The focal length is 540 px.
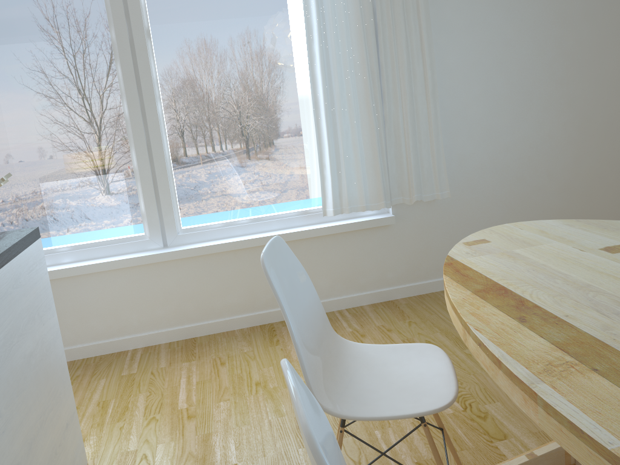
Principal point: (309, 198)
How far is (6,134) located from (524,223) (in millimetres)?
2615

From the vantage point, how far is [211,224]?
10.4 ft

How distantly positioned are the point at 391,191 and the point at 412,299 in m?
0.71

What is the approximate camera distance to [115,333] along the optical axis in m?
3.06

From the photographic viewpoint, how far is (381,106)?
306cm

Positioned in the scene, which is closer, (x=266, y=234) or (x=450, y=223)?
(x=266, y=234)

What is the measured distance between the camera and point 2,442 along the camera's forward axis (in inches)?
54.3

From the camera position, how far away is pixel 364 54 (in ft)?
9.81

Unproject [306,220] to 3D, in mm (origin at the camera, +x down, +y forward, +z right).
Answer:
(130, 3245, -24)

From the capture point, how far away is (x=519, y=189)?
344 centimetres

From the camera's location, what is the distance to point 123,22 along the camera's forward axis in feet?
9.42

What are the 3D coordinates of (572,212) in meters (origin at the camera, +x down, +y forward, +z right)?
(0.09, 3.55, 1.74)

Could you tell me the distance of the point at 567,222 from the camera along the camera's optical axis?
201 centimetres

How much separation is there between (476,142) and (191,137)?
173 cm

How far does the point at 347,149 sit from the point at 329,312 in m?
1.01

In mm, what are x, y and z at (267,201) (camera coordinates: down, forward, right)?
(19, 3215, -256)

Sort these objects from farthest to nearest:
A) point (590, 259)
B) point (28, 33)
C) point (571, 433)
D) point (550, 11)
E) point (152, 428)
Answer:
point (550, 11), point (28, 33), point (152, 428), point (590, 259), point (571, 433)

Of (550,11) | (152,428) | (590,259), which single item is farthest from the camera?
(550,11)

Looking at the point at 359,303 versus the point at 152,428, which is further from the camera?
the point at 359,303

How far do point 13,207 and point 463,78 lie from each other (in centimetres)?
269

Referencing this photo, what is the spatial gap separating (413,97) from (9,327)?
7.78 ft

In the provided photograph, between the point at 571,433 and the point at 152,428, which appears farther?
the point at 152,428

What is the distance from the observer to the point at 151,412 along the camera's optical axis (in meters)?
2.39
